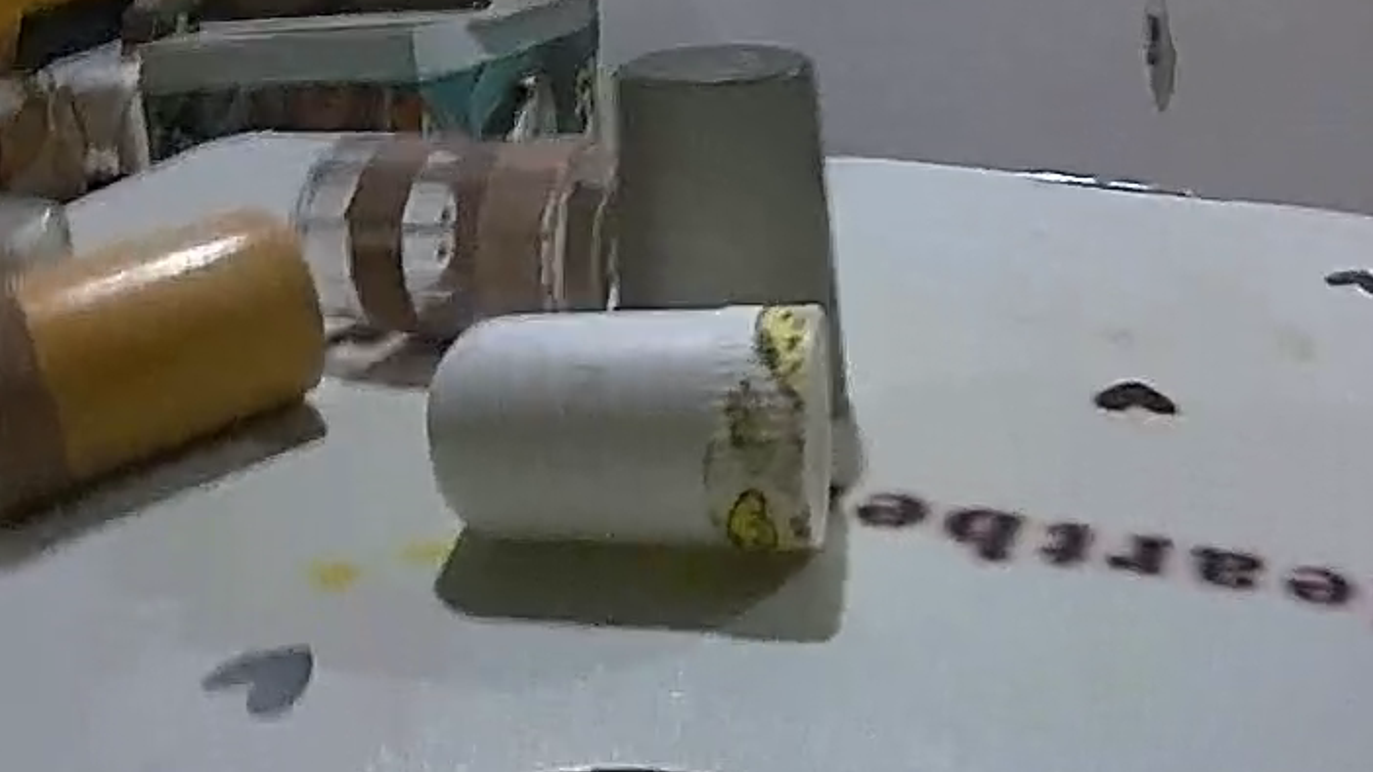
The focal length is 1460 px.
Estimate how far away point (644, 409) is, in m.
0.342
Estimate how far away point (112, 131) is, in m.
1.217
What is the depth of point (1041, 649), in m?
0.325
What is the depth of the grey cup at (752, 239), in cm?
42.1
